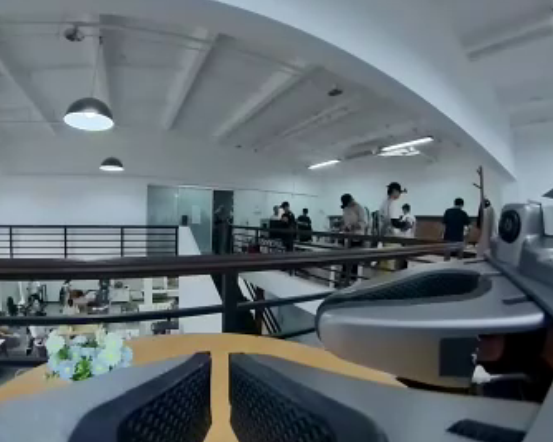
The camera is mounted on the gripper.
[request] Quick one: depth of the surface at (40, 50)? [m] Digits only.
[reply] 2.125
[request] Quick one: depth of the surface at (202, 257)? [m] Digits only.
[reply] 0.992
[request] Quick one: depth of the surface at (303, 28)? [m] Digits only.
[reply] 1.253
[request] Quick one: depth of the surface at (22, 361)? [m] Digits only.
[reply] 0.551
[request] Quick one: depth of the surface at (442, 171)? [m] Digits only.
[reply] 5.973
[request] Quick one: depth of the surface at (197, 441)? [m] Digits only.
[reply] 0.079
